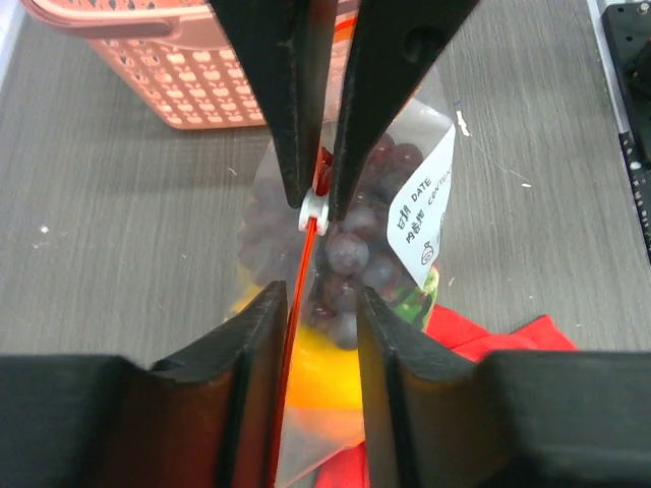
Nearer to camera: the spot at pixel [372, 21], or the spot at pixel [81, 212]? The spot at pixel [372, 21]
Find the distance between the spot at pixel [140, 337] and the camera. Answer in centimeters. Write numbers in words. Thirty-eight centimetres
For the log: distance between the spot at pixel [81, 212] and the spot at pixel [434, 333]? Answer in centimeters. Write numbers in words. Thirty-eight centimetres
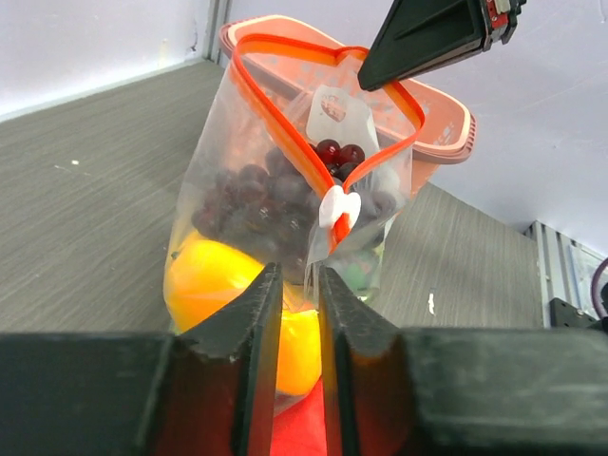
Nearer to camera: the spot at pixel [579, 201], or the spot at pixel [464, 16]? The spot at pixel [464, 16]
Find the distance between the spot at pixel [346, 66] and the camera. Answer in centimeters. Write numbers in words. Twenty-seven centimetres
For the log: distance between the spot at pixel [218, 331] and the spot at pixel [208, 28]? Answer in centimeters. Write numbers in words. Eighty-one centimetres
